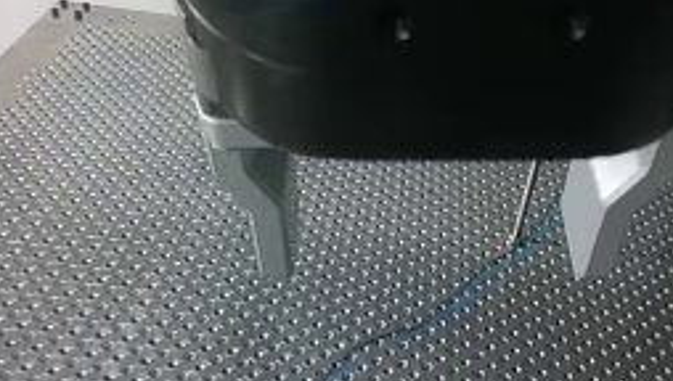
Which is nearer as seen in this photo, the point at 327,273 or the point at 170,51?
the point at 327,273

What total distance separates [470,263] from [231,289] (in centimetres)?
21.4

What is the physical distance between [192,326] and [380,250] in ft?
0.612

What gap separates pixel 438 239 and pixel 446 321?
110mm

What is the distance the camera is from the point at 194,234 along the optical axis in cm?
72.4

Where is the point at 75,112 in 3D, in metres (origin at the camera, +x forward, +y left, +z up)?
(0.878, 0.277, 0.083)

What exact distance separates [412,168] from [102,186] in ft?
1.011

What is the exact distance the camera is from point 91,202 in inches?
29.58

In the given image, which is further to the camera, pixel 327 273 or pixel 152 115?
pixel 152 115

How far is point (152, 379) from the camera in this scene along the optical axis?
0.583m

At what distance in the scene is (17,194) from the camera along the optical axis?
753mm

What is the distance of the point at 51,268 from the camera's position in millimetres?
673

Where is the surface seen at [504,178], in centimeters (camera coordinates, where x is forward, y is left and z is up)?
(84.0, -17.7, 1.3)

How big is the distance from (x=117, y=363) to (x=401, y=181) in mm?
348

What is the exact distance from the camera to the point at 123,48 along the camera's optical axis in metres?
1.008

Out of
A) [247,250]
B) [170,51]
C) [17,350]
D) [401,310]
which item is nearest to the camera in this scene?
[17,350]

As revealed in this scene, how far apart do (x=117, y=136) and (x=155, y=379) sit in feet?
1.109

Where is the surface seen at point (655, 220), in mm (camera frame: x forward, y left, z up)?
(796, -320, -30)

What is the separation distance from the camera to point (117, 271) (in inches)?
26.62

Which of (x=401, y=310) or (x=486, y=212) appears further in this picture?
(x=486, y=212)

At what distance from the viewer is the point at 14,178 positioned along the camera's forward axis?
77.1 cm

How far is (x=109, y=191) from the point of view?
0.766m

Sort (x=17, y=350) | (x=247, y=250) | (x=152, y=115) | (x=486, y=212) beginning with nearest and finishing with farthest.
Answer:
1. (x=17, y=350)
2. (x=247, y=250)
3. (x=486, y=212)
4. (x=152, y=115)
